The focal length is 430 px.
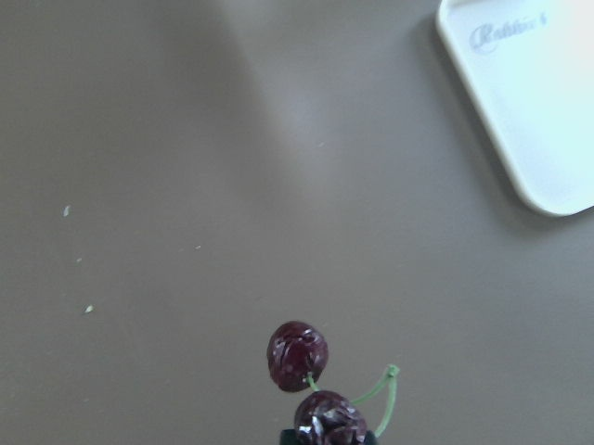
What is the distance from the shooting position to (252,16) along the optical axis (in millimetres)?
430

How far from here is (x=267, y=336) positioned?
13.14 inches

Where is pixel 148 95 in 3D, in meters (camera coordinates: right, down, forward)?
(-0.132, -0.114, 0.381)

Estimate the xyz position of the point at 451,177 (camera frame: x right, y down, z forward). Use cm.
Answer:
(14.6, -4.5, 41.0)

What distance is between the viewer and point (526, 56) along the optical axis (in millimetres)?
480

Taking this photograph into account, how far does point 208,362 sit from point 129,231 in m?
0.12

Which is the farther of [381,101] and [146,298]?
[381,101]

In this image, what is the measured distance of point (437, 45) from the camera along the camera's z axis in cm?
46.1

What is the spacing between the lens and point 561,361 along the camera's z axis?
37.2 centimetres

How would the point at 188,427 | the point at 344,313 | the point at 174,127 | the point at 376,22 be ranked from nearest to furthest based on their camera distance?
the point at 188,427
the point at 344,313
the point at 174,127
the point at 376,22

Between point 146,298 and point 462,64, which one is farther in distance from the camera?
point 462,64

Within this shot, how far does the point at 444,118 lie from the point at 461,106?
1.09 inches

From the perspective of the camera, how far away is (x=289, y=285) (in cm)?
35.0

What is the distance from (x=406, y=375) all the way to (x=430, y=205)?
0.499 ft

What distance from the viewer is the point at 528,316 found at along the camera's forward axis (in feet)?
1.25

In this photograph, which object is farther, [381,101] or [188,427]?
[381,101]

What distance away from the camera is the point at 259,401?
318mm

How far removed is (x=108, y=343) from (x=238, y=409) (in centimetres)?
10.6

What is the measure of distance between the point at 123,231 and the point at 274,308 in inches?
5.23

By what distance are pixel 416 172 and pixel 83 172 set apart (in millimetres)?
289

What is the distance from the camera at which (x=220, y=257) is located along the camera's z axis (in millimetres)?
347

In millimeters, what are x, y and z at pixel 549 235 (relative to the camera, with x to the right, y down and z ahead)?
(240, 10, 410)

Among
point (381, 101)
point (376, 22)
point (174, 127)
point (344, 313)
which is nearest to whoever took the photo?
point (344, 313)
